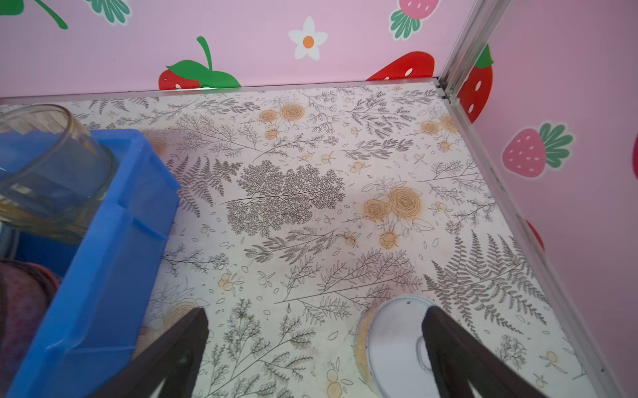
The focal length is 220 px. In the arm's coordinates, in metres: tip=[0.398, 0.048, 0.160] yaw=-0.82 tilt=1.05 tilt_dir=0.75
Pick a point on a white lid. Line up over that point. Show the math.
White lid: pixel (402, 377)
Spot straight below the gripper: (312, 339)
Gap right in the picture ≈ 0.062 m
Gap up in the picture ≈ -0.024 m
Picture right, in the arm's axes = (cos(yaw), sin(yaw)) = (cos(-0.82), sin(-0.82)) = (0.682, -0.731)
Picture up, in the arm's axes = (-sin(yaw), cos(yaw)) = (0.731, 0.682)
Move = gap right × picture right + gap up × picture up = 0.062 × (0.682, -0.731) + (-0.024) × (0.731, 0.682) = (0.025, -0.062) m
New position = tip + move = (0.398, 0.048) + (0.025, -0.062) = (0.423, -0.014) m
Distance to move = √(0.025² + (-0.062)²) = 0.067 m
Lined up to begin with (within 0.02 m)? 0.067 ≥ 0.02, so no
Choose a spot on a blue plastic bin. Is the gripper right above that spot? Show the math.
Blue plastic bin: pixel (87, 318)
Spot straight below the gripper: (312, 339)
Gap right in the picture ≈ -0.146 m
Gap up in the picture ≈ 0.008 m
Picture right, in the arm's axes = (cos(yaw), sin(yaw)) = (cos(-0.82), sin(-0.82)) = (0.682, -0.731)
Picture up, in the arm's axes = (-sin(yaw), cos(yaw)) = (0.731, 0.682)
Move = gap right × picture right + gap up × picture up = -0.146 × (0.682, -0.731) + 0.008 × (0.731, 0.682) = (-0.094, 0.112) m
New position = tip + move = (0.398, 0.048) + (-0.094, 0.112) = (0.304, 0.160) m
Distance to move = √((-0.094)² + 0.112²) = 0.146 m
Lined up (within 0.02 m)? 0.146 ≥ 0.02, so no
